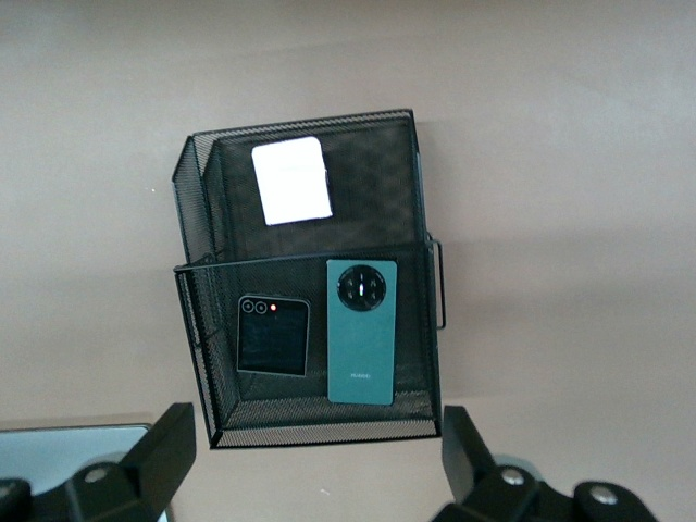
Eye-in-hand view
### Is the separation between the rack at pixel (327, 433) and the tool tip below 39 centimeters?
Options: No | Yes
Yes

